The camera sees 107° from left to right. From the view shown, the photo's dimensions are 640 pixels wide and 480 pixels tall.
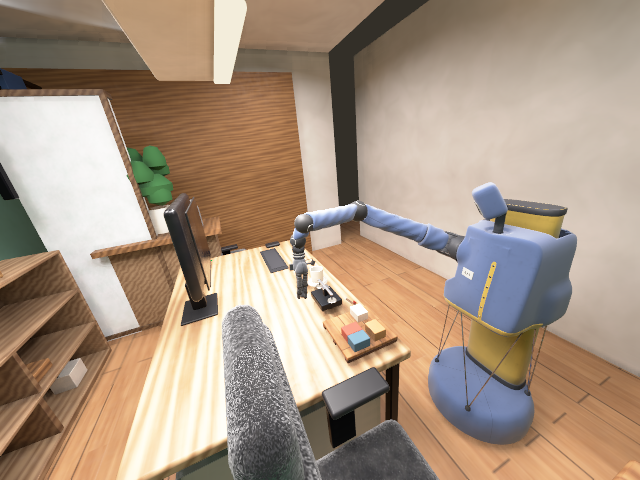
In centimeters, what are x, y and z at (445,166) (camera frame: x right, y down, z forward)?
(134.6, -78.8, 255.7)

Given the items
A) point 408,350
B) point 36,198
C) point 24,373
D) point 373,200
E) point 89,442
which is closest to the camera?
point 408,350

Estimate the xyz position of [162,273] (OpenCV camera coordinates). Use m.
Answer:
(-1.601, 0.340, 2.424)

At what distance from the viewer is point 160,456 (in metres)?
0.75

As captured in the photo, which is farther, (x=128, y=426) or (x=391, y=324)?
(x=391, y=324)

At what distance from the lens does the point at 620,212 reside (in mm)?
1496

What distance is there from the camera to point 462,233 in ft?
8.36

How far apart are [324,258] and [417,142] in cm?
202.8

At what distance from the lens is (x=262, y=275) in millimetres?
1821

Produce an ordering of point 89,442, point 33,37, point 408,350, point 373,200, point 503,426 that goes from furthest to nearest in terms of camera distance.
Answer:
1. point 373,200
2. point 33,37
3. point 89,442
4. point 503,426
5. point 408,350

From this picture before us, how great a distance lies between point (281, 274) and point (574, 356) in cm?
225.8

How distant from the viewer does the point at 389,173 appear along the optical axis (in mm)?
3408

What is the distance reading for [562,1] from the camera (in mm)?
1523

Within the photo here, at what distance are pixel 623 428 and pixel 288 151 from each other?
145.53 inches

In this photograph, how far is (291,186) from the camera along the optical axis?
136.82 inches

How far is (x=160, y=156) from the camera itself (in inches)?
88.62

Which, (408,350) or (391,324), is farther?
(391,324)

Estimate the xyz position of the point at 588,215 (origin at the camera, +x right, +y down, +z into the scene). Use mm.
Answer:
(1837, -168, 1632)

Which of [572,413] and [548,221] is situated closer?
[548,221]

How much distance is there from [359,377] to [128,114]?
3.32 m

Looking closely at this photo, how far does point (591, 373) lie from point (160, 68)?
10.897 ft

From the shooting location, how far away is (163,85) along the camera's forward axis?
2.59 metres

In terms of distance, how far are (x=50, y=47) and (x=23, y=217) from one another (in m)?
1.65
